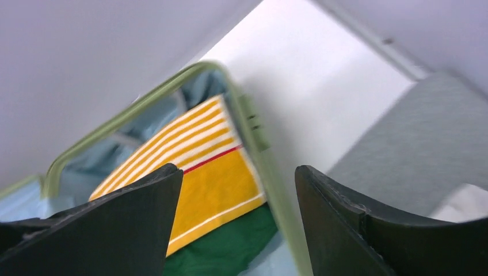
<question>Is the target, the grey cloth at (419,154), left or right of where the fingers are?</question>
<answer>Right</answer>
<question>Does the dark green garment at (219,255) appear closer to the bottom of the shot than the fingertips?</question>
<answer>Yes</answer>
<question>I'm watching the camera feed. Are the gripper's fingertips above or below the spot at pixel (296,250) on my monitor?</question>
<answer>Above</answer>
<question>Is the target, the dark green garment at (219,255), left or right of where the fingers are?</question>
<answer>Left</answer>
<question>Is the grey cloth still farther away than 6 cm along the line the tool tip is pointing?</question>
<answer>Yes</answer>
